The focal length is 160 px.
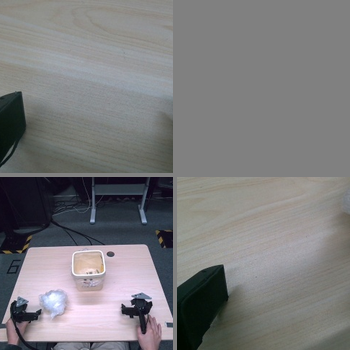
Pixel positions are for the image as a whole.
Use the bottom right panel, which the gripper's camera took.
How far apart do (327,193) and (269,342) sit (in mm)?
129

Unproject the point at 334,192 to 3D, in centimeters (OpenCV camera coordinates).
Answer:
(6.5, -6.5, 13.4)

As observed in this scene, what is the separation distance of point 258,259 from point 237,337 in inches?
2.03

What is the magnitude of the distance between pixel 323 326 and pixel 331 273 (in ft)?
0.117

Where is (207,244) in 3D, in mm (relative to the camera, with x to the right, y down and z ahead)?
(-41, -14, 125)

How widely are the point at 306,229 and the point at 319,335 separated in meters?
0.076

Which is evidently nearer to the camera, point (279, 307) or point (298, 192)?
point (279, 307)

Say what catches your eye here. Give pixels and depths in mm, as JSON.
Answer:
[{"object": "table", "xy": [243, 231], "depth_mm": 127}]

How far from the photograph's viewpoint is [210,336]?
97 mm

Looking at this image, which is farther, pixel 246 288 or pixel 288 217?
pixel 288 217

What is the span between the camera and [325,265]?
10.5 centimetres

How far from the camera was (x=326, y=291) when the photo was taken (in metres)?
0.097

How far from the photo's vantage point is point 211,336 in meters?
0.097

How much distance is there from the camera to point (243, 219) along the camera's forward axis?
133 mm

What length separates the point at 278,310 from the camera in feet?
0.318

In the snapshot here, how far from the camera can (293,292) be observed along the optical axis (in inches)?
3.95

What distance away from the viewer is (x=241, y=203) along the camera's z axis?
0.141m

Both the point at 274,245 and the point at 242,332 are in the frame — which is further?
the point at 274,245
